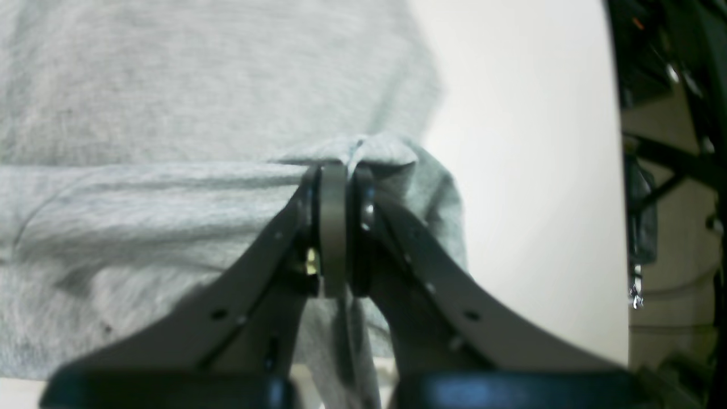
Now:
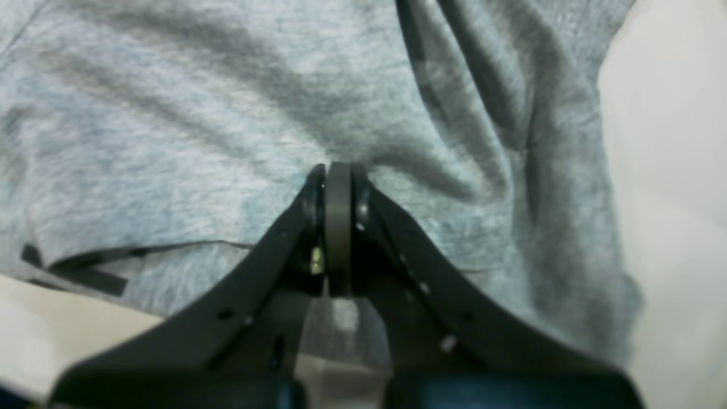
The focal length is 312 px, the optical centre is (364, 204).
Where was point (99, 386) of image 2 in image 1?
on the gripper
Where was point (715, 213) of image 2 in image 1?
out of view
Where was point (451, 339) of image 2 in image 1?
on the gripper
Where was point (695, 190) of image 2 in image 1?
out of view
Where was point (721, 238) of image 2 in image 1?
out of view
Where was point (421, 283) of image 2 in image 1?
on the gripper
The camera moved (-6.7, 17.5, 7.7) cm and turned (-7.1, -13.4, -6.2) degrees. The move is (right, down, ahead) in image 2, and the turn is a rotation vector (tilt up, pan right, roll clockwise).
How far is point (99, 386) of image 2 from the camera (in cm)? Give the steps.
Same point in image 1: it moves with the camera, so can't triangulate
Estimated depth ≈ 3.7 cm
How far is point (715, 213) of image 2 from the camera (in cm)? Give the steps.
Same point in image 1: out of view, so can't triangulate
Estimated depth ≈ 17.4 cm
